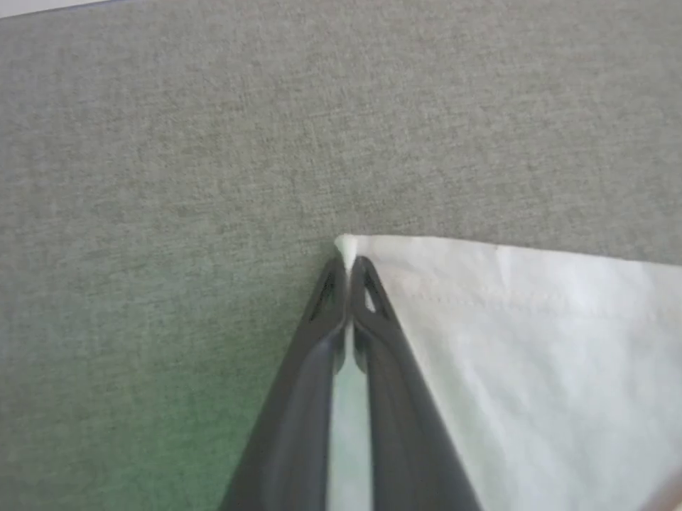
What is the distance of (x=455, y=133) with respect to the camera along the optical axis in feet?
0.39

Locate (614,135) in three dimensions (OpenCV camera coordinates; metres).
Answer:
(0.103, -0.045, 0.125)

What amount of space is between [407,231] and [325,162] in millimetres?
36

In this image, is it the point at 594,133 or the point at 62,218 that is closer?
the point at 62,218

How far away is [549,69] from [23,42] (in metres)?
0.19

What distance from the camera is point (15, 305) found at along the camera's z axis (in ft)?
0.32

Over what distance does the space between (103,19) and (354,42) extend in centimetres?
8.7

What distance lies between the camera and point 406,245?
0.370 feet

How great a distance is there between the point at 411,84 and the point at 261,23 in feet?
0.19

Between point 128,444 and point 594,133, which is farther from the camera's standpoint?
point 594,133

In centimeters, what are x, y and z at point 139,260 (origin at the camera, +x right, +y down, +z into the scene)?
(-6.1, 0.1, 10.4)

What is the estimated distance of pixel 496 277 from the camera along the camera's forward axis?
11.0 cm

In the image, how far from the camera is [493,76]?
12.3 centimetres

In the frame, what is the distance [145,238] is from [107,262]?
0.043ft

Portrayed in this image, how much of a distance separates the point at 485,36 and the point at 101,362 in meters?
0.17

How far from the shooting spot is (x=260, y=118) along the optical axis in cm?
11.3

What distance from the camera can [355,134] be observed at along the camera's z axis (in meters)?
0.12

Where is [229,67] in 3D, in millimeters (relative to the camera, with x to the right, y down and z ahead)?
(-38, -64, 113)

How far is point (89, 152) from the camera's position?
0.345ft

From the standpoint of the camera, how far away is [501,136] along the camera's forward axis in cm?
12.1
